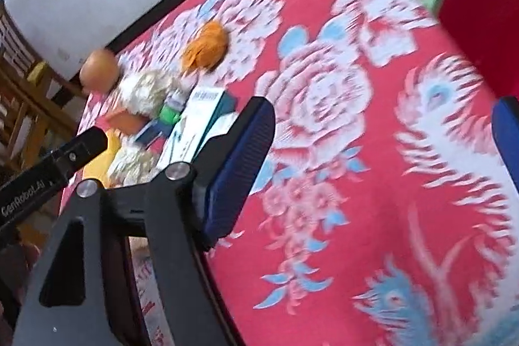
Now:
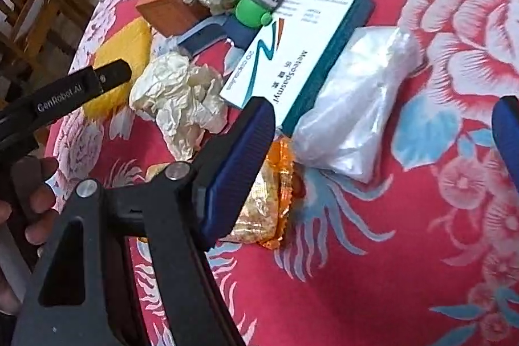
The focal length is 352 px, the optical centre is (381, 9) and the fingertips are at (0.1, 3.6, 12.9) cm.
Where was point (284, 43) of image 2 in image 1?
[186, 131]
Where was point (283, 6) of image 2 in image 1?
[186, 109]
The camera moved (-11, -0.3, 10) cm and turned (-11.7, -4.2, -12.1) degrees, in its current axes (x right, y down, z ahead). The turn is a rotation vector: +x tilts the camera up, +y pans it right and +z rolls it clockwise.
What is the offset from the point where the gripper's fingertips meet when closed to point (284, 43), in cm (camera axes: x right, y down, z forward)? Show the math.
Match in image 1: (186, 131)
Lens distortion: too large to triangulate
Depth by eye ≈ 17.7 cm
Right of the camera ≈ -5.0 cm
Down from the camera ≈ 1.8 cm
From the fingertips = (right, down, depth) - fingertips = (-5.0, 1.8, 17.7) - (0.1, 3.6, 12.9) = (-5.1, -1.8, 4.8) cm
Would closing now pinch that exact spot? no
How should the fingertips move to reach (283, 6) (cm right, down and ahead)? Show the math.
Match in image 1: (186, 109)
Lens distortion: too large to triangulate
Depth by eye ≈ 19.6 cm
Right of the camera = (x - centre x) · depth / focal length = (283 - 381) · 19.6 / 352 = -5.5 cm
Down from the camera = (y - centre y) · depth / focal length = (6 - 9) · 19.6 / 352 = -0.2 cm
From the fingertips = (right, down, depth) - fingertips = (-5.5, -0.2, 19.6) - (0.1, 3.6, 12.9) = (-5.6, -3.8, 6.7) cm
Would closing now pinch that exact spot? no
